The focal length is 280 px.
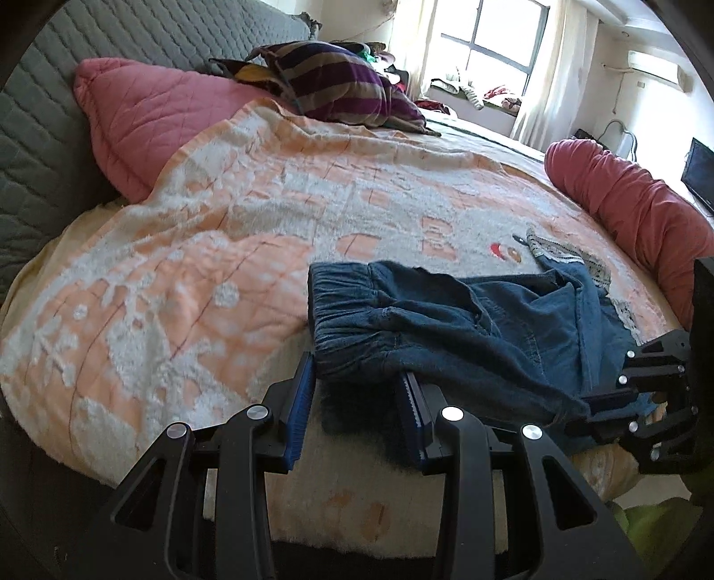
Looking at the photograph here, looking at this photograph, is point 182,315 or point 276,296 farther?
point 276,296

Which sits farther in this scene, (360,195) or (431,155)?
(431,155)

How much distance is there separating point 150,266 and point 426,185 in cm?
44.8

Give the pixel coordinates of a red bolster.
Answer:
(625, 205)

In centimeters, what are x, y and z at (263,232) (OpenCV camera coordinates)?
(-10.1, -6.9, 29.0)

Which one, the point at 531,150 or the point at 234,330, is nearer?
the point at 234,330

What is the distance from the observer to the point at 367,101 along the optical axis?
1.975 feet

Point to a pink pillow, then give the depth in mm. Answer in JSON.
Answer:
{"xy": [147, 130], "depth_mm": 262}

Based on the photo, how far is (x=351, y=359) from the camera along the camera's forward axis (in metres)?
0.117

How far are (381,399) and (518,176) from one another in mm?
826

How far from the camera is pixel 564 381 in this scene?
0.159m

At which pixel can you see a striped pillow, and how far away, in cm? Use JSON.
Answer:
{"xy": [342, 90], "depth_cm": 54.5}

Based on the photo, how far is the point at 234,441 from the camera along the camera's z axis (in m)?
0.063

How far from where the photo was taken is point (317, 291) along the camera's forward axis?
0.154 metres

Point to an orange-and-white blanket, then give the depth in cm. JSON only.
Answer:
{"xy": [215, 250], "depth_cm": 24.5}

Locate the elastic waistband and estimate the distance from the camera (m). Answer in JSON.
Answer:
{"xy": [342, 312], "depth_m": 0.138}

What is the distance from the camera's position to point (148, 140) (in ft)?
0.867

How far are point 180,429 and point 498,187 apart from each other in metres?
0.693

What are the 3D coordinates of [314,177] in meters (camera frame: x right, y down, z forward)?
(-0.063, -0.185, 0.405)

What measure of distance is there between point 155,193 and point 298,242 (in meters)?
0.209

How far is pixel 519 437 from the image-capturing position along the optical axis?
0.205 feet

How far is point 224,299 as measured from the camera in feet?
0.658
